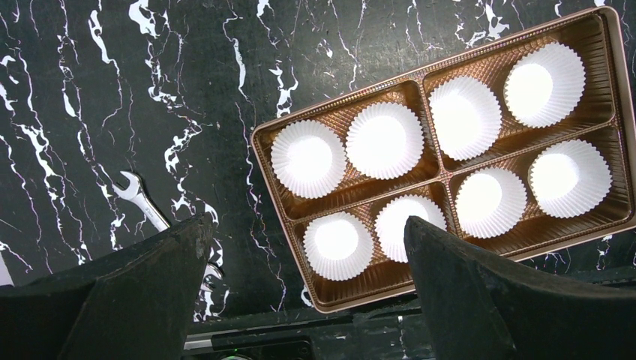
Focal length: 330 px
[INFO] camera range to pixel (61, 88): 35.2 centimetres
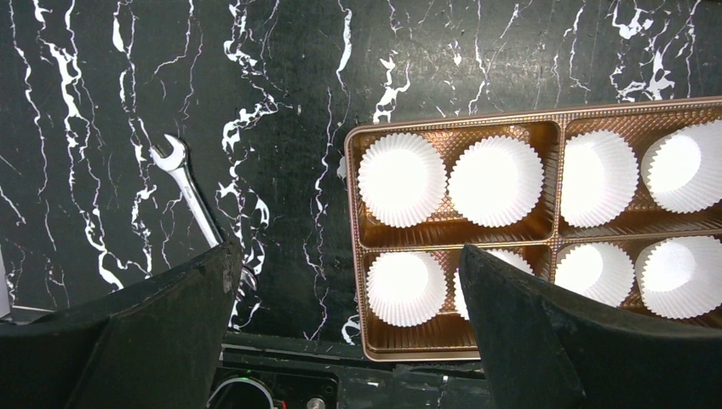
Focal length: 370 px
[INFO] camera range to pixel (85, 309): 8.1 centimetres
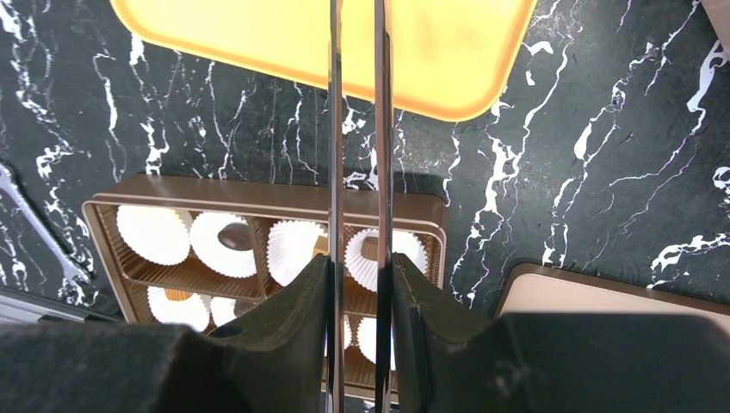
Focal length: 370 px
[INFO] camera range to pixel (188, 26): 29.4 centimetres
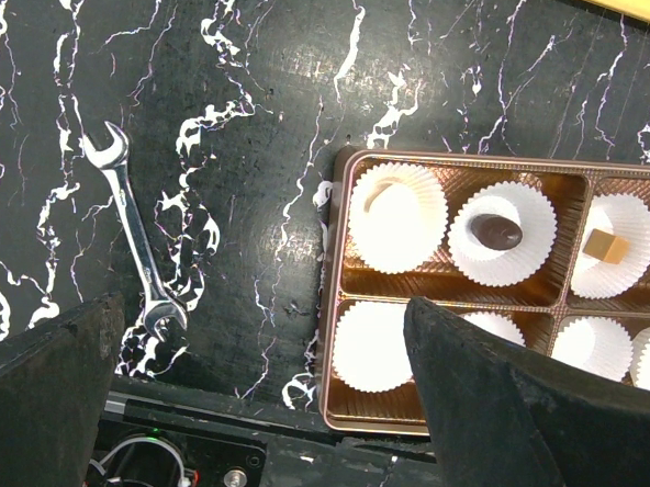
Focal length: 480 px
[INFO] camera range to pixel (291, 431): 41.3 centimetres
